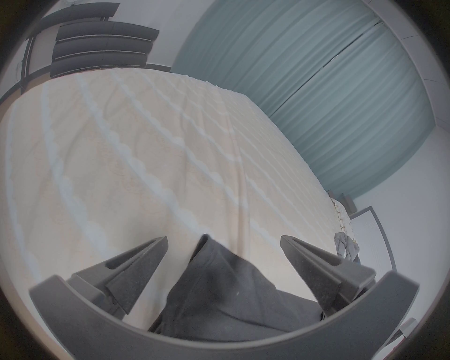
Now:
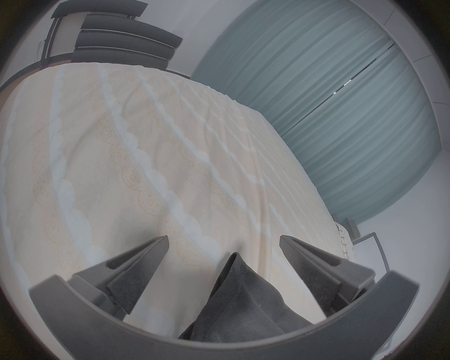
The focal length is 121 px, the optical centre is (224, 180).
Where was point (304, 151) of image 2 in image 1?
[294, 130]
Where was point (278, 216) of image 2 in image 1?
[259, 191]
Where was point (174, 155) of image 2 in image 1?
[152, 143]
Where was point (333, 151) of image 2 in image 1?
[323, 127]
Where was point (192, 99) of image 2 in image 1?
[168, 91]
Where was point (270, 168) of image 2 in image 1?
[252, 147]
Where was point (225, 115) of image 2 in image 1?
[203, 101]
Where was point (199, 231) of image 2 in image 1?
[176, 203]
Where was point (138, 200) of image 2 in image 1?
[123, 182]
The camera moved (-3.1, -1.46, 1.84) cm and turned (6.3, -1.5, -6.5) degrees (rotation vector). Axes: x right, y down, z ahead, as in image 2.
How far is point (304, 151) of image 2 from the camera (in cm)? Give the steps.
Same point in image 1: (294, 130)
Lens distortion: too large to triangulate
Depth ~ 122.8 cm
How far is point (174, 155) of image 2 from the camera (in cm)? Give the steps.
Same point in image 1: (152, 143)
Lens distortion: too large to triangulate
Depth ~ 14.2 cm
